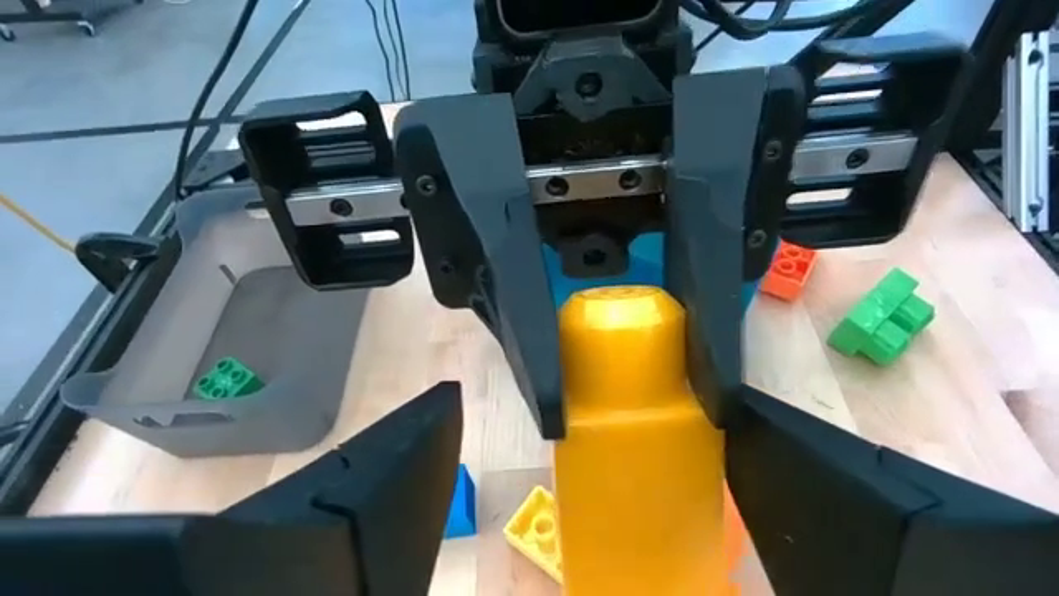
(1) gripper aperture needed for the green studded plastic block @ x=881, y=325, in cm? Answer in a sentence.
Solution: The real width of the green studded plastic block @ x=881, y=325 is roughly 4.1 cm.
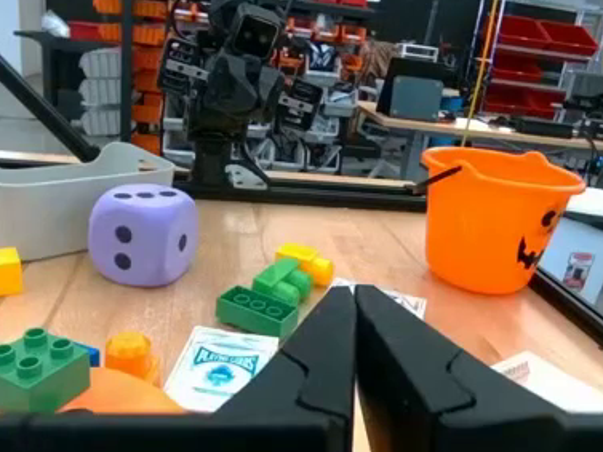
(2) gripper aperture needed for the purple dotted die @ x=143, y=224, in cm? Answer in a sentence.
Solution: The real width of the purple dotted die @ x=143, y=224 is roughly 9.8 cm.
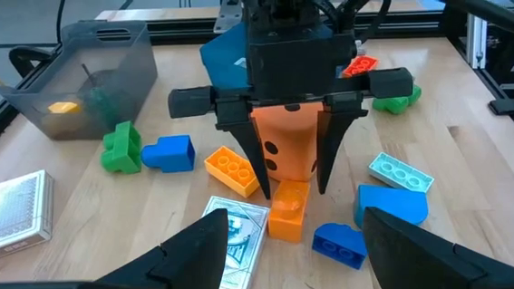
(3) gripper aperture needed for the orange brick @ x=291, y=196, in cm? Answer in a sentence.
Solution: The real width of the orange brick @ x=291, y=196 is roughly 3.0 cm.
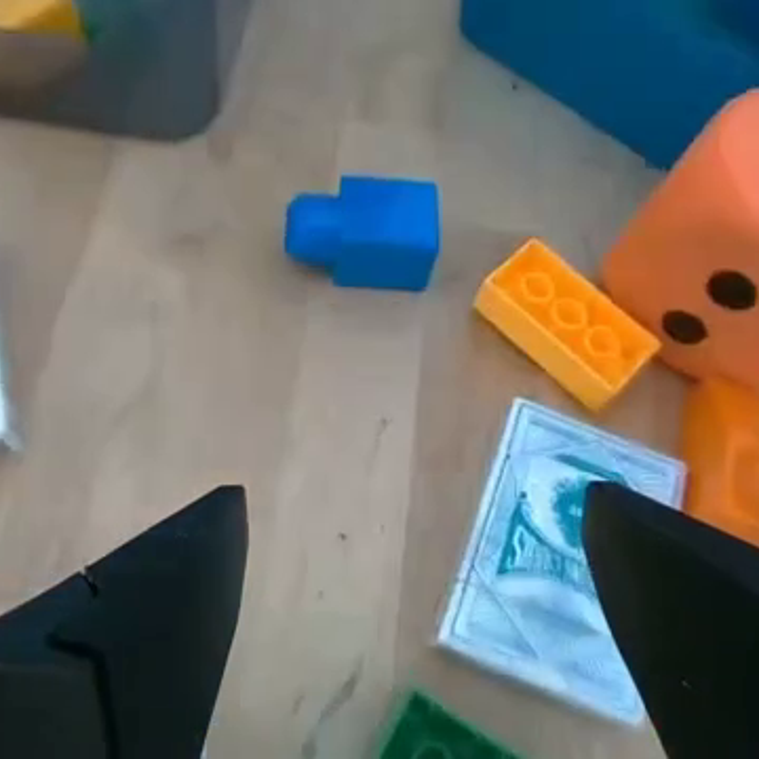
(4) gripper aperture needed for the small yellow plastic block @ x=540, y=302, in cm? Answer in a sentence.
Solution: The real width of the small yellow plastic block @ x=540, y=302 is roughly 3.6 cm.
